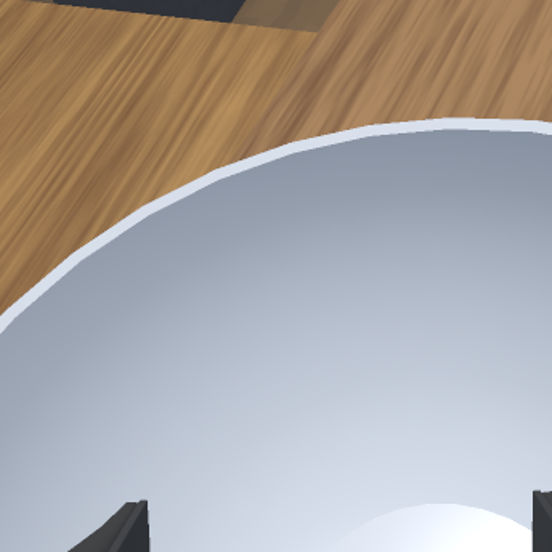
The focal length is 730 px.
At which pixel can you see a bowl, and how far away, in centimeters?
(376, 418), 17.7 centimeters

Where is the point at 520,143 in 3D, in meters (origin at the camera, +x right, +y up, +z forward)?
(0.047, 0.025, 0.135)

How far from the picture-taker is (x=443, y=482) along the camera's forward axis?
6.73 inches

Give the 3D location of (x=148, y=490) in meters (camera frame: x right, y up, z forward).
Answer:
(-0.028, -0.048, 0.167)

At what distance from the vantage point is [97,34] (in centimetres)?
31.8

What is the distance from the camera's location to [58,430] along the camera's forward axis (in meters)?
0.154

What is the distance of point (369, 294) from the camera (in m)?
0.169

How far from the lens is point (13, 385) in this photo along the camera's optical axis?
0.476 feet

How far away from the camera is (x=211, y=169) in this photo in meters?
0.256

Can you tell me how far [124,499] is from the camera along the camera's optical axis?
0.539 feet

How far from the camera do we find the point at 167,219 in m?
0.148

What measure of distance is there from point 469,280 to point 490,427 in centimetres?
3.7
